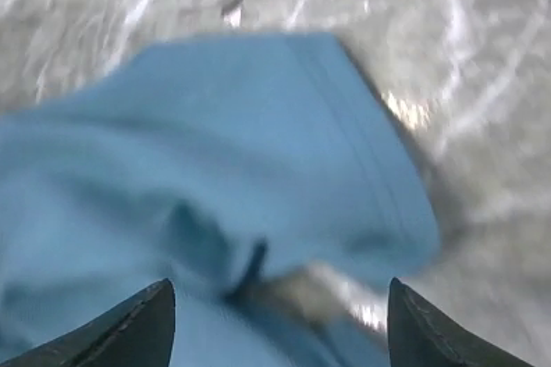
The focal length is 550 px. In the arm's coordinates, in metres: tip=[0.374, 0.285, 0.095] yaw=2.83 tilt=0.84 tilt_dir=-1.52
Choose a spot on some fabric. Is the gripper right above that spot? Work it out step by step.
Fabric: pixel (220, 149)
Where the gripper would land: (345, 262)
Offset right in the image ≈ -0.050 m
Offset up in the image ≈ 0.044 m
Image right, in the arm's axes = (cos(yaw), sin(yaw)) = (cos(2.83), sin(2.83)) = (-0.952, 0.307)
Image up, in the arm's axes = (-sin(yaw), cos(yaw)) = (-0.307, -0.952)
Move = offset right × image right + offset up × image up = -0.050 × (-0.952, 0.307) + 0.044 × (-0.307, -0.952) = (0.034, -0.057) m
Target = tip + move = (0.374, 0.285) + (0.034, -0.057) = (0.408, 0.228) m
Distance to move = √(0.034² + (-0.057)²) = 0.066 m
Lined up (within 0.02 m)? 0.066 ≥ 0.02, so no
